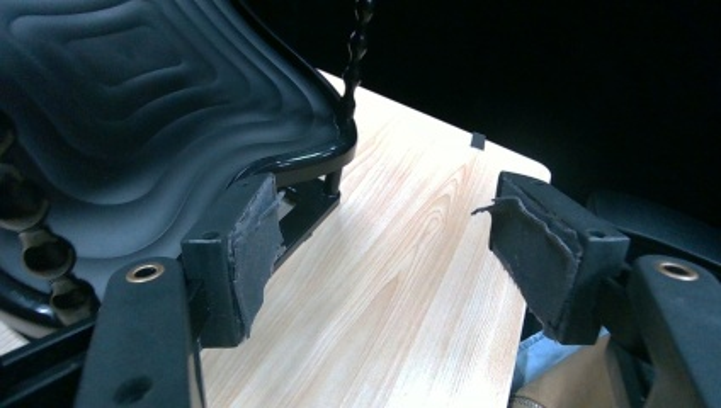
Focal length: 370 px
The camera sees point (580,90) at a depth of 84.9cm.
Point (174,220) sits 22.1cm from the camera.
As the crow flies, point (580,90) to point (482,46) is 26.1cm.
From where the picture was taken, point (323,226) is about 38.1cm away.
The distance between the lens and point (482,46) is 94.3cm.
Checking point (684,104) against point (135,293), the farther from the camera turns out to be point (684,104).
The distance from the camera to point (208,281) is 7.5cm.
